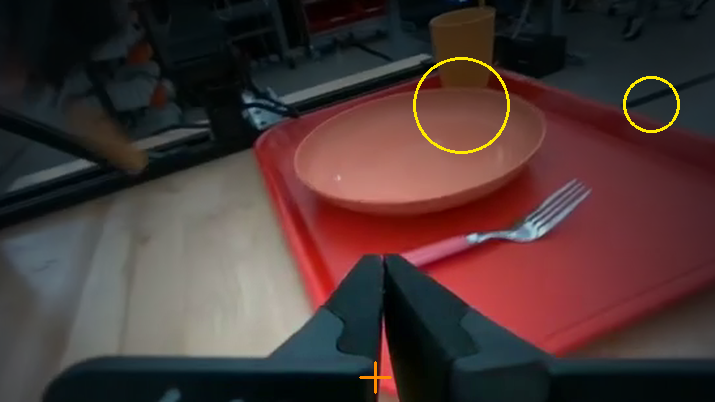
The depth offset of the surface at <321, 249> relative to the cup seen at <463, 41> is -162 millimeters.
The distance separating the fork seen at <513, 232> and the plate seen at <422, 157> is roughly 152 millimeters.
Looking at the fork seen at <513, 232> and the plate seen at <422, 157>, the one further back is the plate.
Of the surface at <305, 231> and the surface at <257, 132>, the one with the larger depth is the surface at <257, 132>.
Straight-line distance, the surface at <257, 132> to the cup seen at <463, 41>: 290 millimeters.
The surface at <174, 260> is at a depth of 385 millimeters.
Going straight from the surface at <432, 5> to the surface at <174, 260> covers 3213 millimeters.
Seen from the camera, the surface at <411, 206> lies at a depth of 343 millimeters.
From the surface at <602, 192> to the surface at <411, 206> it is 160 millimeters.
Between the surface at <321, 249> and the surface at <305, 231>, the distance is 28 millimeters.
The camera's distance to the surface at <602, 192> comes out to 356 millimeters.
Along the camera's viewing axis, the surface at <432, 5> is 3133 millimeters out.
